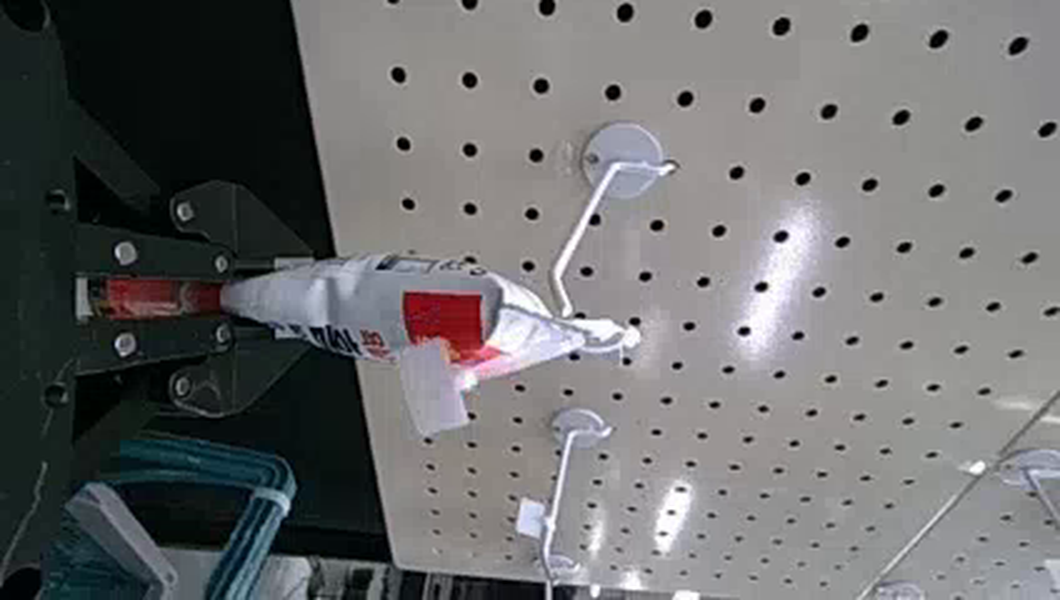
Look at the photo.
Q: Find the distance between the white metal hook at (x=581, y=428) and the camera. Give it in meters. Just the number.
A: 0.335
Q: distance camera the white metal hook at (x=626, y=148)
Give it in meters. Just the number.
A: 0.228
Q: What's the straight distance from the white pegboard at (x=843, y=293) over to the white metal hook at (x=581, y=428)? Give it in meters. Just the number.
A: 0.164
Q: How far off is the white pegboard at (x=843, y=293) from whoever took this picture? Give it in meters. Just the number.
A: 0.267
